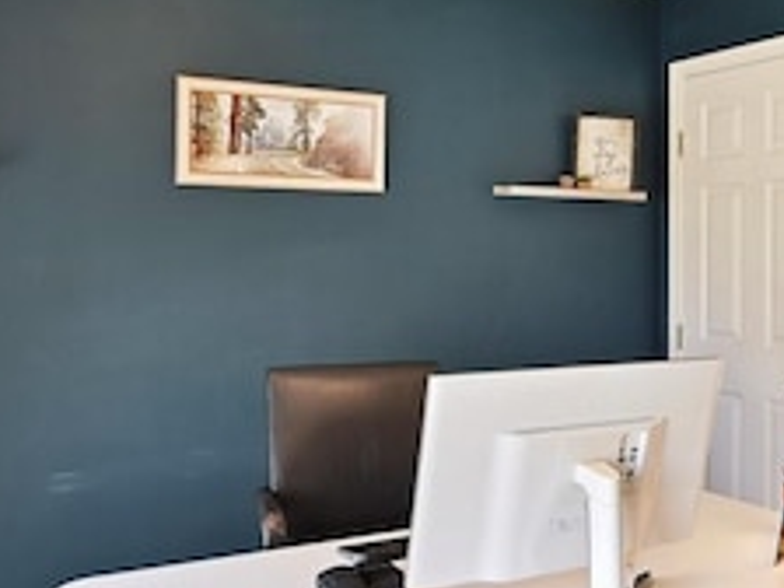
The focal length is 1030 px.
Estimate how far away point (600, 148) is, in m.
3.871
